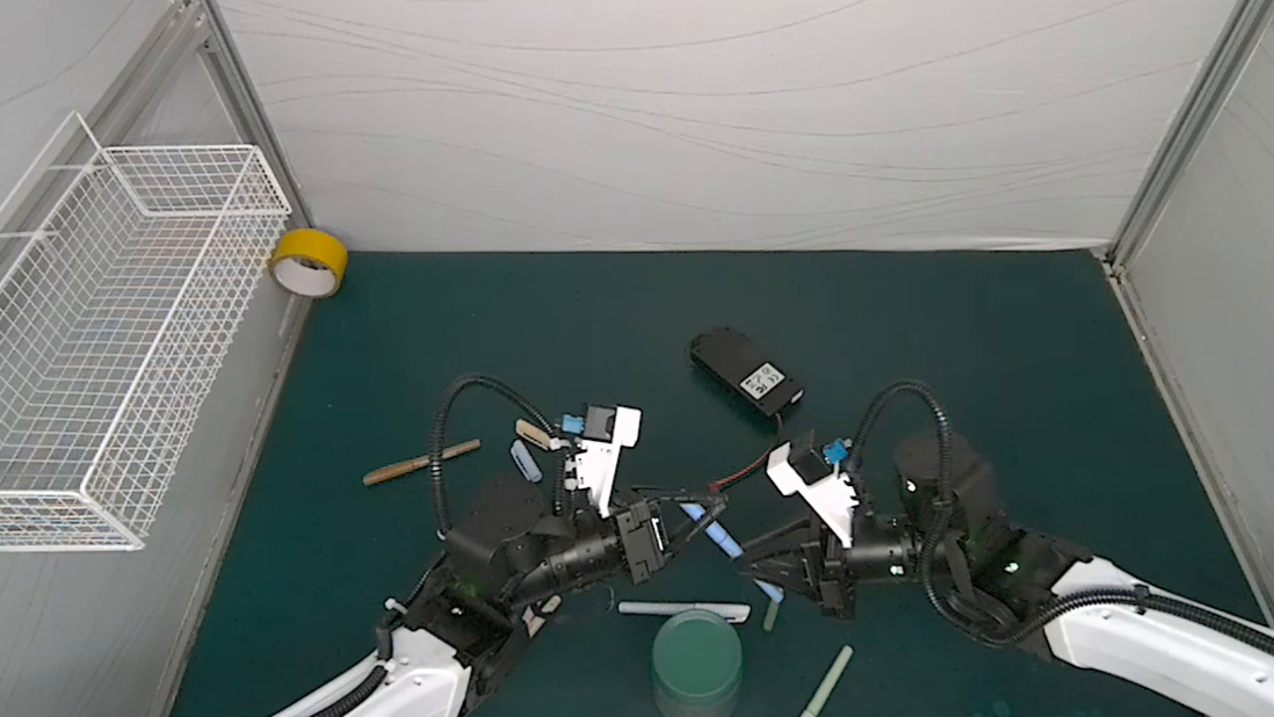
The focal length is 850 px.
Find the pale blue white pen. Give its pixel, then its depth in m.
(737, 613), 0.891 m
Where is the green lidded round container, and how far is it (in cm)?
(697, 657), 76.5 cm
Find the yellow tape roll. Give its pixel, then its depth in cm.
(303, 266), 122.9 cm
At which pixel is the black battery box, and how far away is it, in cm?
(725, 355), 110.4 cm
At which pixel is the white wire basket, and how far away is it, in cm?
(48, 385), 69.6 cm
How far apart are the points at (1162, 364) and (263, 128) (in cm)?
124.0
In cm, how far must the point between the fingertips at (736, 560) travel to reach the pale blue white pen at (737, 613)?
16.8
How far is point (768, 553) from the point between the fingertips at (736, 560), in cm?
4.2
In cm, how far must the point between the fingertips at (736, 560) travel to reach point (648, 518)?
10.8
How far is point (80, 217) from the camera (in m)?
0.747
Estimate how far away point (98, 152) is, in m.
0.769
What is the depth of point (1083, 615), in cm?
56.9
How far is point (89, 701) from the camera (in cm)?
79.2
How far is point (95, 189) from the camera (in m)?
0.762
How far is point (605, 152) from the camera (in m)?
1.133
